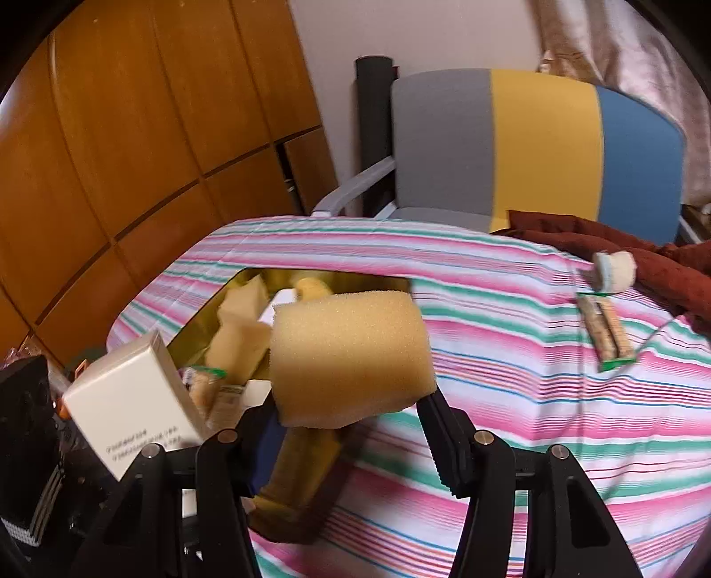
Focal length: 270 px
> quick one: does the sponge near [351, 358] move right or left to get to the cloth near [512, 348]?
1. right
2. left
1
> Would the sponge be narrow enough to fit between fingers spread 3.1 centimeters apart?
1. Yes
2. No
2
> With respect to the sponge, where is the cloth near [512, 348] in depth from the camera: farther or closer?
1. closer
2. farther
2
